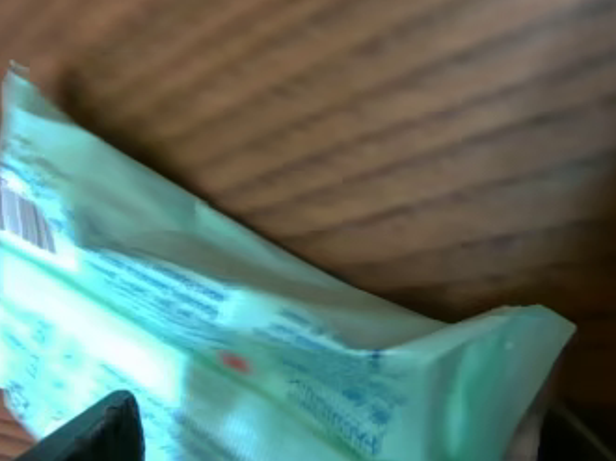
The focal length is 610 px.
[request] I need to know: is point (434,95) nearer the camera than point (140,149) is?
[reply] Yes.
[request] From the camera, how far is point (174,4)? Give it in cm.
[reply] 12.9
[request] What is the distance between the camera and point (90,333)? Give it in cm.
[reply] 12.8
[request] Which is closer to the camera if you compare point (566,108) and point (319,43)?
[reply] point (566,108)
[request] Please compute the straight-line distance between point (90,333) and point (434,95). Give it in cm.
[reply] 8.4
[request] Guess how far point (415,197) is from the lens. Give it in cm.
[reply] 10.5
